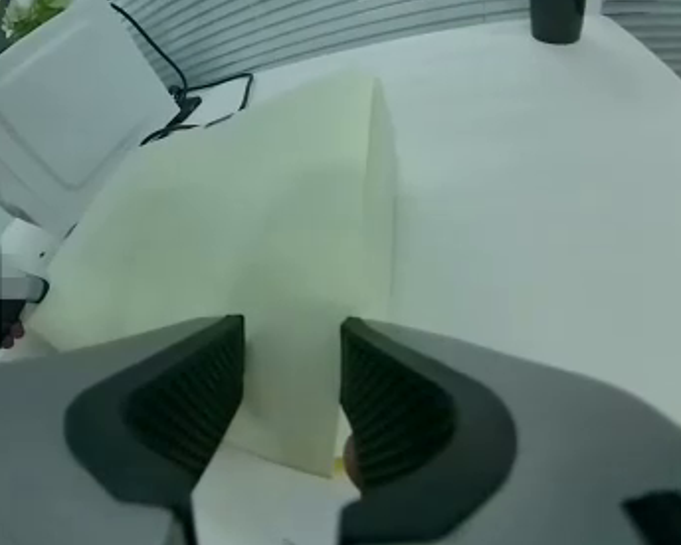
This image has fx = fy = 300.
proximity winner the surface at (103,294) vs the surface at (398,256): The surface at (103,294)
the surface at (230,30) vs the surface at (206,431) farther: The surface at (230,30)
depth to the surface at (173,10): 34.9 centimetres
sensor-to-surface at (476,405) distance: 6.4 centimetres
3D dist the surface at (476,405) to the surface at (398,256): 16.6 centimetres
distance between the surface at (173,10) and the surface at (206,431): 63.0 centimetres
